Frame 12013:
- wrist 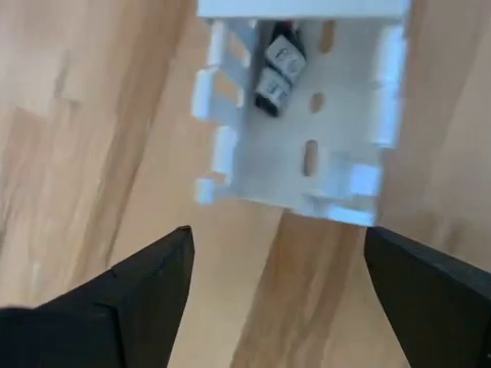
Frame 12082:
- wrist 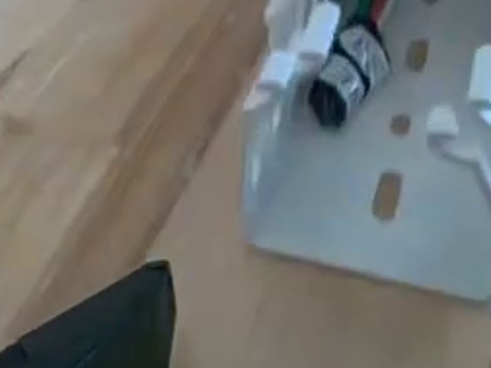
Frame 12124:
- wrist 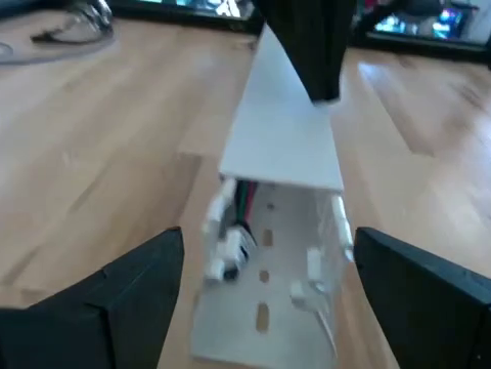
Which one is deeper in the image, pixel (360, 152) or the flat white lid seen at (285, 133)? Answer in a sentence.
My answer is pixel (360, 152).

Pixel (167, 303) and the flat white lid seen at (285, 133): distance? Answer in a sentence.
My estimate is 9.5 cm.

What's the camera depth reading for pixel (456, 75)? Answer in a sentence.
It's roughly 44.7 cm from the lens.

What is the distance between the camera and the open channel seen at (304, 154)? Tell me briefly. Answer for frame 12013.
12.7 cm from the camera.

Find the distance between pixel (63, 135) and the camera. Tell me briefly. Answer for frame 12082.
Somewhere near 15.5 cm.

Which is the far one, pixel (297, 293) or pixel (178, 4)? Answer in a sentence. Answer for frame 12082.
Pixel (178, 4), it's more distant.

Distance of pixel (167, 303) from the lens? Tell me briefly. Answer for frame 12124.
Looks like 8.8 cm.

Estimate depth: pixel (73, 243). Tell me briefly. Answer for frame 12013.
16.5 cm, roughly.

